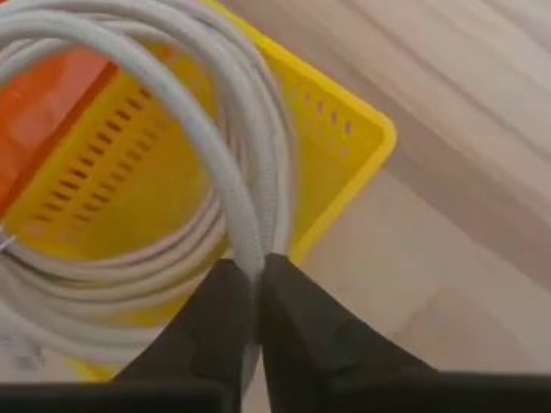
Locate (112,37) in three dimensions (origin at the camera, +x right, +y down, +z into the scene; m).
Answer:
(-0.036, -0.037, 0.104)

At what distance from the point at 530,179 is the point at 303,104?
11.0 cm

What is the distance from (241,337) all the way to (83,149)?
16.9 centimetres

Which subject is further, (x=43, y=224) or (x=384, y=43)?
(x=384, y=43)

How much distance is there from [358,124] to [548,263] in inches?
4.33

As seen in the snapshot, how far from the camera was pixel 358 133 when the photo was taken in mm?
208

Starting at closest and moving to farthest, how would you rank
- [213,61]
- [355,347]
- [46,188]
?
[355,347]
[213,61]
[46,188]

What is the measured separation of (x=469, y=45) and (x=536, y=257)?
0.103 meters

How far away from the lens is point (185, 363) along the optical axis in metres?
0.061

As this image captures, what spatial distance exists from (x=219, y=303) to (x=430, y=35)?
0.710 feet

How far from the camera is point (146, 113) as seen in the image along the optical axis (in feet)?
0.763

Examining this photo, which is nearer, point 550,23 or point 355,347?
point 355,347

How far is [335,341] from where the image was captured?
0.071 meters

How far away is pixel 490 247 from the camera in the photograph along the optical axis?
241 millimetres

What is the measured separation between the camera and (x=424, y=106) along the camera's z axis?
0.251 metres

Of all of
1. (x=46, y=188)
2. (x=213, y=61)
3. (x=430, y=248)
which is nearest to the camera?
(x=213, y=61)

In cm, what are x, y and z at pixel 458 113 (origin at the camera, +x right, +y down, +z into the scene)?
(8.5, -4.4, 24.9)

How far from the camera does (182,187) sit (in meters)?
0.250

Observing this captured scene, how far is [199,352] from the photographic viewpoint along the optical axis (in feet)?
0.209

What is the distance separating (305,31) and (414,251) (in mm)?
123

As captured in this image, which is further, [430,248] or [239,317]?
[430,248]

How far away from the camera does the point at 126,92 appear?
0.209 m

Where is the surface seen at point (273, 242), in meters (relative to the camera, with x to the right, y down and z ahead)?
(-0.001, 0.008, 0.112)
